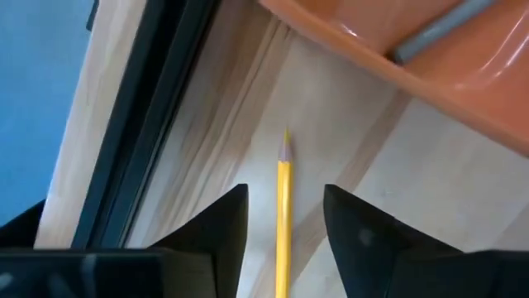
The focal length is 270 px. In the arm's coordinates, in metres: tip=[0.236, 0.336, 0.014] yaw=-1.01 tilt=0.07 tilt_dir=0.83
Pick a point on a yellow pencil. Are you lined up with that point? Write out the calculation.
Yellow pencil: pixel (283, 217)
Spot straight below the gripper: (288, 179)
Gap right in the picture: about -0.002 m
Gap up in the picture: about -0.021 m
Picture right, in the arm's axes = (cos(yaw), sin(yaw)) = (cos(-1.01), sin(-1.01)) = (0.532, -0.847)
Picture up, in the arm's axes = (-sin(yaw), cos(yaw)) = (0.847, 0.532)
Move = gap right * picture right + gap up * picture up = -0.002 * (0.532, -0.847) + (-0.021) * (0.847, 0.532) = (-0.019, -0.009) m
New position = tip + move = (0.236, 0.336) + (-0.019, -0.009) = (0.217, 0.327) m
Distance to move = sqrt((-0.019)^2 + (-0.009)^2) = 0.021 m
Lined up (within 0.02 m)? 0.021 >= 0.02, so no
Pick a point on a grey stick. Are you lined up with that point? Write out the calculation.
Grey stick: pixel (438, 32)
Spot straight below the gripper: (288, 179)
Gap right in the picture: about 0.062 m
Gap up in the picture: about 0.065 m
Picture right, in the arm's axes = (cos(yaw), sin(yaw)) = (cos(-1.01), sin(-1.01)) = (0.532, -0.847)
Picture up, in the arm's axes = (-sin(yaw), cos(yaw)) = (0.847, 0.532)
Move = gap right * picture right + gap up * picture up = 0.062 * (0.532, -0.847) + 0.065 * (0.847, 0.532) = (0.088, -0.018) m
New position = tip + move = (0.236, 0.336) + (0.088, -0.018) = (0.324, 0.318) m
Distance to move = sqrt(0.088^2 + (-0.018)^2) = 0.090 m
Lined up (within 0.02 m)? 0.090 >= 0.02, so no
